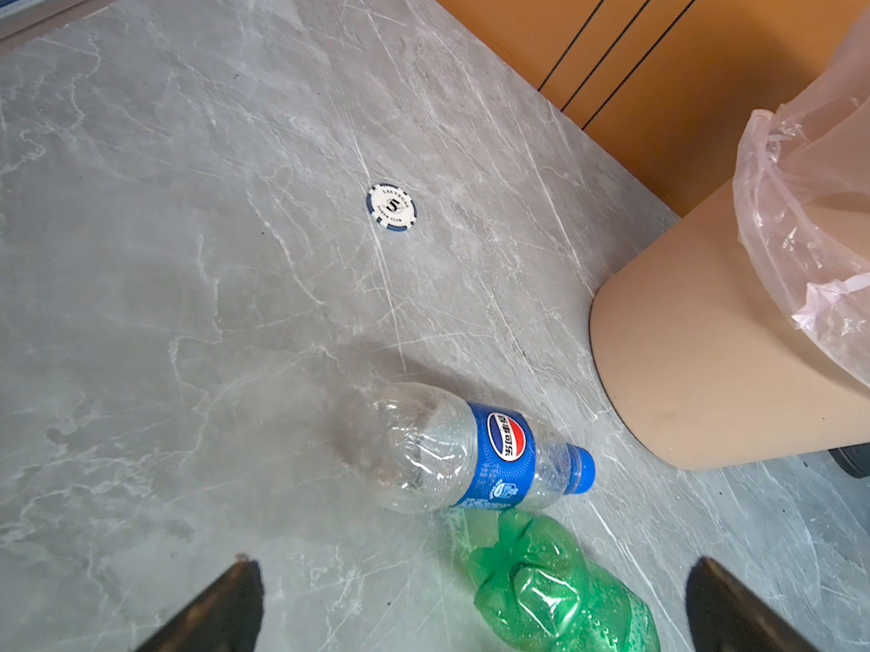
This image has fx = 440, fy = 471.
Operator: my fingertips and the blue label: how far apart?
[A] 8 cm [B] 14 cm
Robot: B
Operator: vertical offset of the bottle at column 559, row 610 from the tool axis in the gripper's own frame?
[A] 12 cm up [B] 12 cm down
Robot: B
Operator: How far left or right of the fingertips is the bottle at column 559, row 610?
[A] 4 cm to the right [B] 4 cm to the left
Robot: A
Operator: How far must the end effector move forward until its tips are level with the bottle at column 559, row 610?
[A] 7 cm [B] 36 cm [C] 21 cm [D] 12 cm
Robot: A
